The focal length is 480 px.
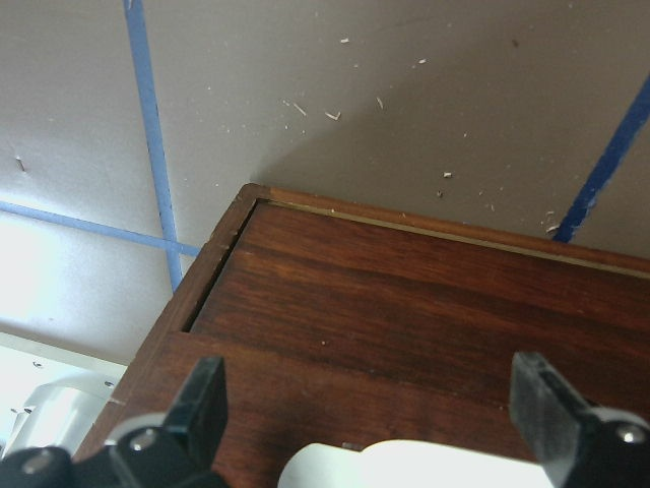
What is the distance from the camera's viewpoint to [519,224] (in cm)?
26.3

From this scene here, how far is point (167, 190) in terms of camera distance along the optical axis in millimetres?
304

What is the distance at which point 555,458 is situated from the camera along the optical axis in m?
0.114

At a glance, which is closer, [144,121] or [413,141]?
[413,141]

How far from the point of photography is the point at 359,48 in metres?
0.220

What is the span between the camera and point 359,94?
9.21 inches

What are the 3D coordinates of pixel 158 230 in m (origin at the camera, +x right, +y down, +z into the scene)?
(-0.121, -0.009, 0.331)

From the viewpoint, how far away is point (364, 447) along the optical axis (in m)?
0.169

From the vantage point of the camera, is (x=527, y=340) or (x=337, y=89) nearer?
(x=527, y=340)

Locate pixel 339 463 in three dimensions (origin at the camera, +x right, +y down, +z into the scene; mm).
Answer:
(2, 78, 168)

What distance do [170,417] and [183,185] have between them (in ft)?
0.697

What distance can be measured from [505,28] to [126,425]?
20.1cm

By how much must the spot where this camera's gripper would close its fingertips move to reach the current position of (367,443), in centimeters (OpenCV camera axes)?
(0.1, 3.3, 1.1)

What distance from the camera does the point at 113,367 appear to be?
471 mm

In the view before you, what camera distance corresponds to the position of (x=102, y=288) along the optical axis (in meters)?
0.391

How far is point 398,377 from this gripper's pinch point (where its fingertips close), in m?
0.041

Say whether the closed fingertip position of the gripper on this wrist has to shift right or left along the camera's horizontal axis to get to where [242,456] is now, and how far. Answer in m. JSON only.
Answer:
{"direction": "left", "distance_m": 0.043}

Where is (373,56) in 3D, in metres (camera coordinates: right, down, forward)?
(0.019, -0.086, 0.220)

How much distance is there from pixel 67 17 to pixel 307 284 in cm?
18.3

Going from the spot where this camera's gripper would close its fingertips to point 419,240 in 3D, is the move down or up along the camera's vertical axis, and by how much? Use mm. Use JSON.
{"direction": "up", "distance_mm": 40}

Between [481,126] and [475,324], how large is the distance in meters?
0.095

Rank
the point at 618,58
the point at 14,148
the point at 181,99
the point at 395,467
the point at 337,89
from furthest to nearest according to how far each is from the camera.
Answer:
the point at 14,148 → the point at 181,99 → the point at 337,89 → the point at 618,58 → the point at 395,467

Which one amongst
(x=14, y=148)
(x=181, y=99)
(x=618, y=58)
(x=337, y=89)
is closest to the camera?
(x=618, y=58)

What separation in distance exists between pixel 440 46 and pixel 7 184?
1.004ft

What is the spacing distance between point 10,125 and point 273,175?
17.2 cm

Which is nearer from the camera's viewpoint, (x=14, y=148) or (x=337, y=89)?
(x=337, y=89)

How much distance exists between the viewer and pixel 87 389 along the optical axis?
49.6cm
